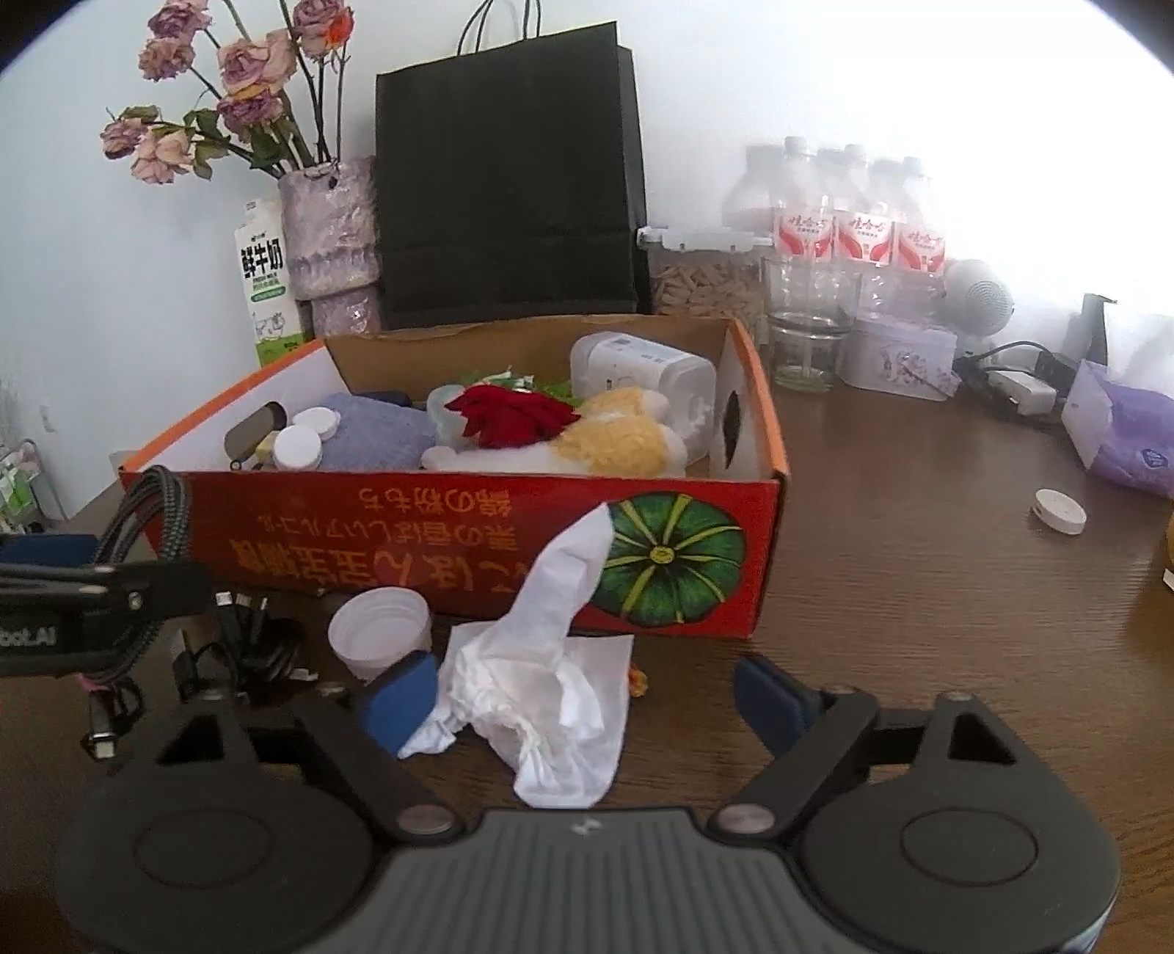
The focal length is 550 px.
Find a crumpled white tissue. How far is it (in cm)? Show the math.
Location: (544, 698)
Endpoints: (507, 765), (606, 506)
Size in pixels = √((606 − 507)² + (765 − 506)²) = 277 px
Actual size ≈ 8.7 cm
Depth = focal length × actual size / size in pixels = 550 × 8.7 / 277 = 17.3 cm
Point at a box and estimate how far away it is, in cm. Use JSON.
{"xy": [478, 536], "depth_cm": 19.1}
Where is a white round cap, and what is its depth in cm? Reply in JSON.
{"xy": [1057, 511], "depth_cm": 24.3}
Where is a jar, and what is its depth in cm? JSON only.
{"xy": [701, 283], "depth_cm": 43.6}
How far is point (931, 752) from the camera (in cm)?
6.3
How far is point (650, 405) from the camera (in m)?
0.260
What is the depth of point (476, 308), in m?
0.487
